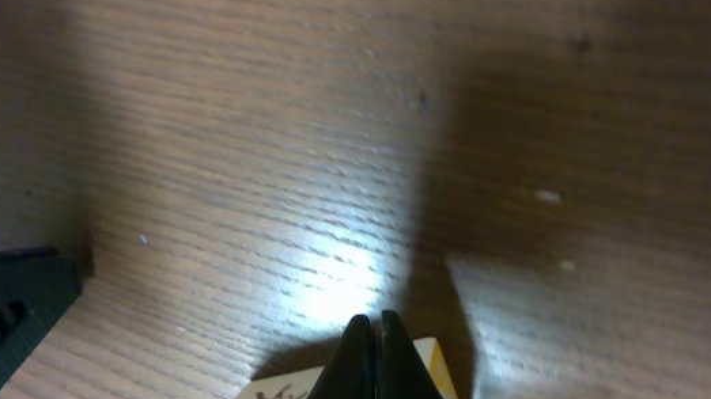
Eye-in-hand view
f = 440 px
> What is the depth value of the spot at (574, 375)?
11.0 cm
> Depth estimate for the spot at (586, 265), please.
10.5 cm
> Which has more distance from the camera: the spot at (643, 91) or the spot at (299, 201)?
the spot at (299, 201)
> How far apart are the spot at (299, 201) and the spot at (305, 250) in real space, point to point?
1.4 cm
